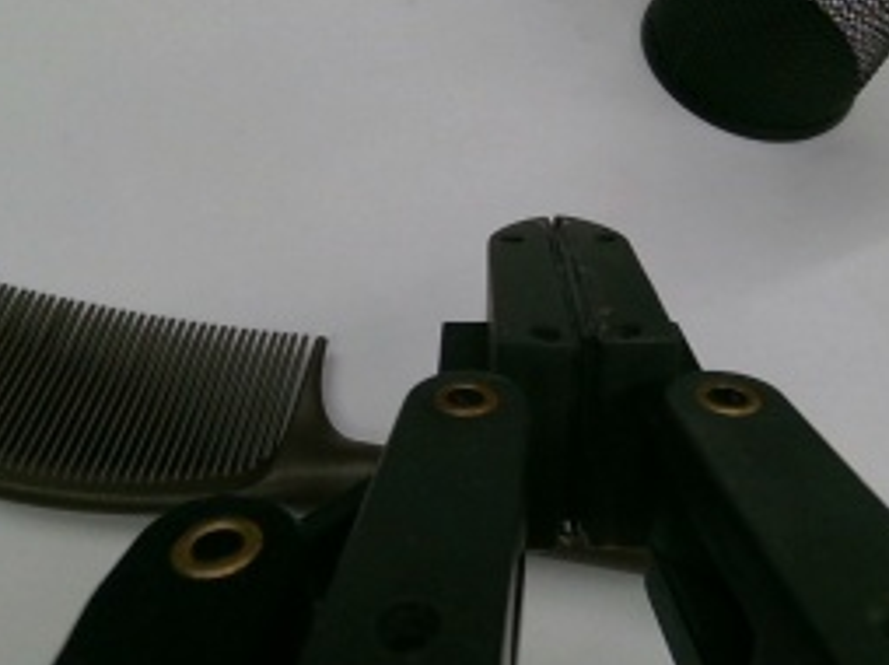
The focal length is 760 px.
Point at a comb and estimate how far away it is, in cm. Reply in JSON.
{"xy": [54, 400], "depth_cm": 18.5}
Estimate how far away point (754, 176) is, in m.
0.26
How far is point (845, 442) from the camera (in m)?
0.22
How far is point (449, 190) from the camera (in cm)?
23.7
